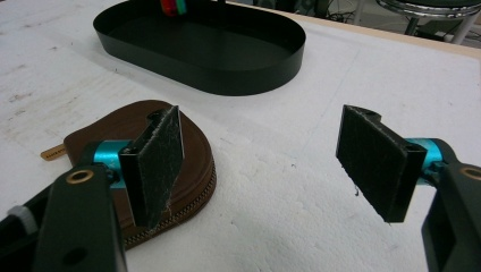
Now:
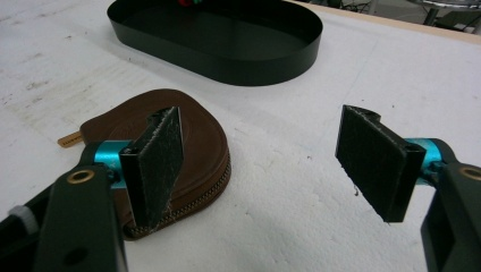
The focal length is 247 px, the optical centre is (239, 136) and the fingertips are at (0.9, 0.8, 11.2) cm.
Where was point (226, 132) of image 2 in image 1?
[211, 142]
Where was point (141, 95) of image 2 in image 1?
[127, 106]
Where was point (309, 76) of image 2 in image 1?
[293, 85]
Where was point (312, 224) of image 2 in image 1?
[296, 232]
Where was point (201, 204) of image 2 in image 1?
[186, 215]
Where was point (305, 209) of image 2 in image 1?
[289, 216]
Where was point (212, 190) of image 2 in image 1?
[197, 201]
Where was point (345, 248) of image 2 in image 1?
[328, 255]
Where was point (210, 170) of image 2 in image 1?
[195, 181]
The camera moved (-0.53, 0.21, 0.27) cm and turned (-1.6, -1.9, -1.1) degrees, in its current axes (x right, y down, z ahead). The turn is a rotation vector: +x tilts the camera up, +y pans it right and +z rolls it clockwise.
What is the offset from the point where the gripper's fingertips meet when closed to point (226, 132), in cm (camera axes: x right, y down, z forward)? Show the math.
Match in image 1: (211, 142)
Lens distortion: small
Without the rotation = (211, 142) rotated by (1.6, 1.9, 1.1) degrees = (219, 135)
Parallax in x = 219 - 226 = -7 px, too small to triangulate
Depth ~ 20.4 cm
Right of the camera = (x - centre x) * depth / focal length = (226 - 239) * 20.4 / 247 = -1.1 cm
Down from the camera = (y - centre y) * depth / focal length = (132 - 136) * 20.4 / 247 = -0.3 cm
Offset = (right, down, depth) - fingertips = (-1.1, -0.3, 20.4) - (0.9, 0.8, 11.2) = (-2.0, -1.1, 9.2) cm
If I closed now, would that point be between the fingertips? no
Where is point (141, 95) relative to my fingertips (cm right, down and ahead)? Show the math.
Match in image 1: (127, 106)
Lens distortion: small
Without the rotation = (127, 106) rotated by (1.6, 1.9, 1.1) degrees = (137, 97)
Parallax in x = 137 - 141 = -4 px, too small to triangulate
Depth ~ 19.9 cm
Right of the camera = (x - centre x) * depth / focal length = (141 - 239) * 19.9 / 247 = -7.9 cm
Down from the camera = (y - centre y) * depth / focal length = (95 - 136) * 19.9 / 247 = -3.3 cm
Offset = (right, down, depth) - fingertips = (-7.9, -3.3, 19.9) - (0.9, 0.8, 11.2) = (-8.8, -4.1, 8.7) cm
If I closed now, would that point be between the fingertips? no
